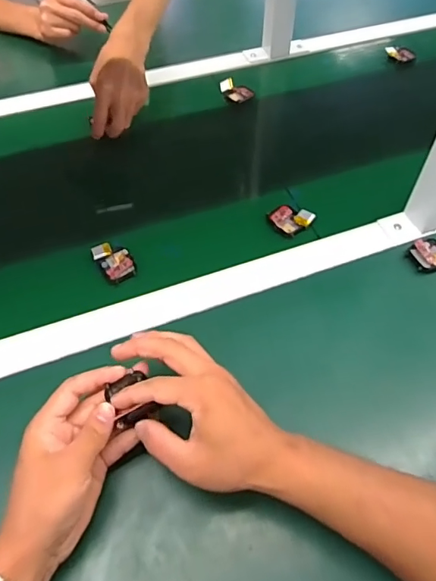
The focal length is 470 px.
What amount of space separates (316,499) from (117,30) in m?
0.62

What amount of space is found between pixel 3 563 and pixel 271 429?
0.661ft

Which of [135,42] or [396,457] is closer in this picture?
[396,457]

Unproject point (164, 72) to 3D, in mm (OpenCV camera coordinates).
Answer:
(-95, -387, 787)

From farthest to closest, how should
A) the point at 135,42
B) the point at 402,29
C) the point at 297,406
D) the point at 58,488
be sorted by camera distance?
the point at 402,29, the point at 135,42, the point at 297,406, the point at 58,488

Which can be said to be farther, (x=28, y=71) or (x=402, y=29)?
(x=28, y=71)

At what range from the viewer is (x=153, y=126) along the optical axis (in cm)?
74.8

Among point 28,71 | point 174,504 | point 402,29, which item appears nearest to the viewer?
point 174,504

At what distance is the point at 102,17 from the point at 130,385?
24.83 inches

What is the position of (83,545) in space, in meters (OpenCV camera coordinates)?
(-0.106, 0.197, 0.418)

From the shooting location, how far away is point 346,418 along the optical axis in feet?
1.57

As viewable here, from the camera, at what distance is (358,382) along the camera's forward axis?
0.49m

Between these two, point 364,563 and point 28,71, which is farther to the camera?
point 28,71

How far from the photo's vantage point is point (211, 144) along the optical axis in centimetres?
87.1

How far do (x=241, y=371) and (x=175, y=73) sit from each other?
544mm

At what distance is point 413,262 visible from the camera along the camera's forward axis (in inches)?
21.75

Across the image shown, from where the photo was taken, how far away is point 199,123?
81.2 centimetres

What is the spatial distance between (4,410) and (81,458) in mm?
132

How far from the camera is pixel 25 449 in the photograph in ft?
1.27

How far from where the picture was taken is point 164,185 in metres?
0.82

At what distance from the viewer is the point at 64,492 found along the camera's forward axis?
36.6cm

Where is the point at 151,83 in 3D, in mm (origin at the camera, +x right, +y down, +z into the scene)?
(-117, -364, 784)

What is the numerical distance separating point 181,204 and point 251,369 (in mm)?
467
